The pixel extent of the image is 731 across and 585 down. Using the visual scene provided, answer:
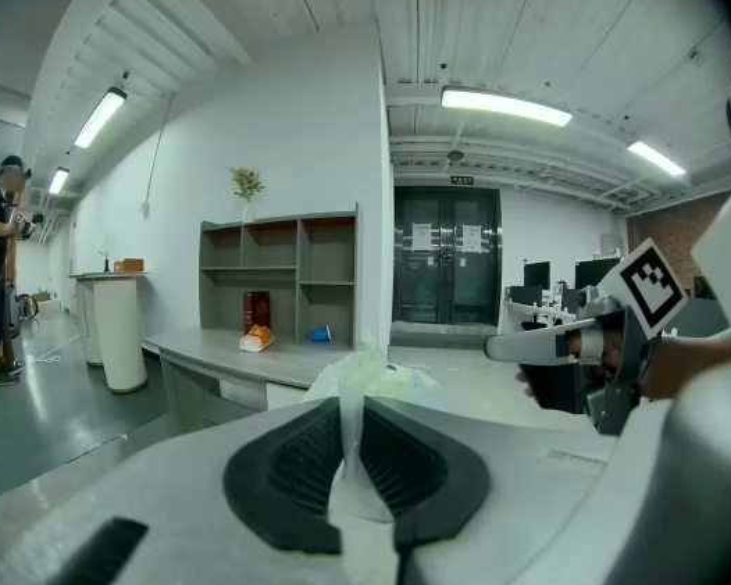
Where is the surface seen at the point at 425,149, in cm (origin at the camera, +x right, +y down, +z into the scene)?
(81.2, -184.1, 241.2)

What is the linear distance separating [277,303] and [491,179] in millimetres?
3768

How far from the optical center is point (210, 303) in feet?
3.262

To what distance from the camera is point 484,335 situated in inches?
132.17

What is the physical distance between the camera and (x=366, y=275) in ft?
3.091

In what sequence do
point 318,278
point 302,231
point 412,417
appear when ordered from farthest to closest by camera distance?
point 318,278, point 302,231, point 412,417

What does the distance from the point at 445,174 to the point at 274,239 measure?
310.5 centimetres

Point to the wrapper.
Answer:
(371, 380)

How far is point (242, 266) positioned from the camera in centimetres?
89.0

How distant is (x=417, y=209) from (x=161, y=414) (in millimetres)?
4080

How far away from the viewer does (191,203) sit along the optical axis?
106.0cm

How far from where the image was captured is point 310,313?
97.8 centimetres

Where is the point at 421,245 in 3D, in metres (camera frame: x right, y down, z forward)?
(0.980, -0.818, 3.589)

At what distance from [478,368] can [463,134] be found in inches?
111.61

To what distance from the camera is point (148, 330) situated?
1161 mm

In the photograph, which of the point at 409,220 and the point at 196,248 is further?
the point at 409,220

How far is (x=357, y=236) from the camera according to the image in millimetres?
814

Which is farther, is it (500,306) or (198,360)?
(500,306)
